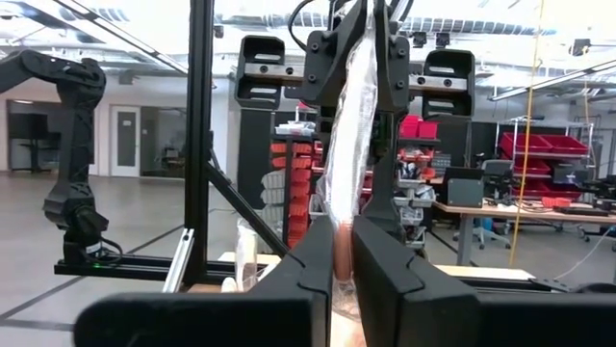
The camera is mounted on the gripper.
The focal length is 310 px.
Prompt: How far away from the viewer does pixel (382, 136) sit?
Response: 0.36 m.

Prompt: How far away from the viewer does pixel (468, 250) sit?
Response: 2.51 m.

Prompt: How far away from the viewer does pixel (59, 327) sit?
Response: 1.76 m.

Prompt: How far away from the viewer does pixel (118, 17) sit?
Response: 3.78 m.

